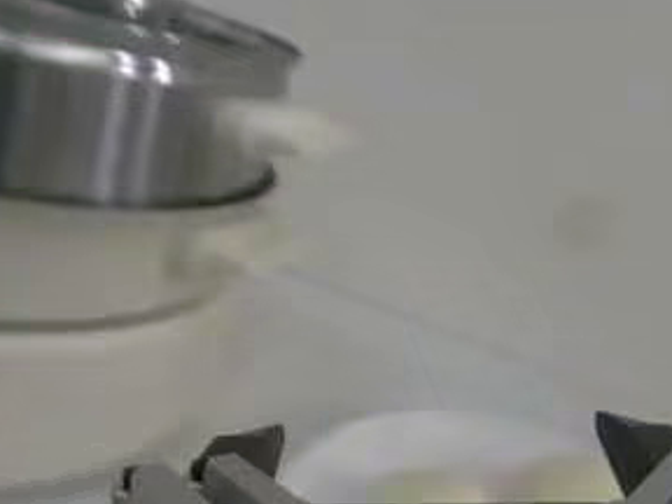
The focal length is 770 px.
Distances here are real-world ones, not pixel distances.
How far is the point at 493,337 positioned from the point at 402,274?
9.8cm

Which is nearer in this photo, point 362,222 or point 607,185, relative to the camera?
point 607,185

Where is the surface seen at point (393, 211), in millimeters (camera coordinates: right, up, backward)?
(52, 36, -679)

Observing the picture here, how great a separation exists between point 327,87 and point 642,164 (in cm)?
27.6

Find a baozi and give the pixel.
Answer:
[439, 486]

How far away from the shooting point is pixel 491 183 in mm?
646

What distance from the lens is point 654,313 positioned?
62.0 cm

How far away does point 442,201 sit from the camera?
26.11 inches

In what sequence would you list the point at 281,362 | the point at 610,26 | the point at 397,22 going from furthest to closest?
1. the point at 397,22
2. the point at 610,26
3. the point at 281,362

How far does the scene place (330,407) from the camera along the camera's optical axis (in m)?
0.52

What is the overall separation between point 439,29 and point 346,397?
0.32 metres

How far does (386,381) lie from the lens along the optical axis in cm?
58.9

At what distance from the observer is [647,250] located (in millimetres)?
613

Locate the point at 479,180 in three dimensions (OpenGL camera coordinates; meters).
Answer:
(0.124, 0.061, -0.649)

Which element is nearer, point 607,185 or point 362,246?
point 607,185

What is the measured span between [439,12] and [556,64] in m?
0.11

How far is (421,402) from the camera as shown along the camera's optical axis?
1.918 feet

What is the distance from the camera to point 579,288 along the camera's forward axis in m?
0.64
